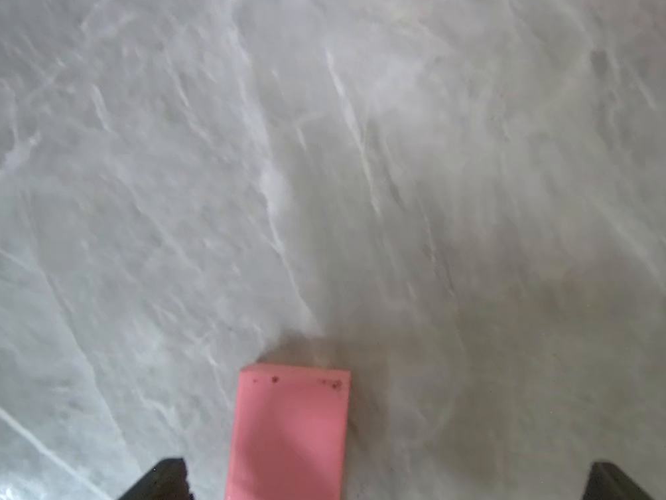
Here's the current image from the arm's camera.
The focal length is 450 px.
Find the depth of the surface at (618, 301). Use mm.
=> 128 mm
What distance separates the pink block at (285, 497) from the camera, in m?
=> 0.116 m
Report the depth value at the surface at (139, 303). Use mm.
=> 140 mm
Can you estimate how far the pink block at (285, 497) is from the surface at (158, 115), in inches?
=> 4.3 in
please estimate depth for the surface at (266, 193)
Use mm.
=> 140 mm
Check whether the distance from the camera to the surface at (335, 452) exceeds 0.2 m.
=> no
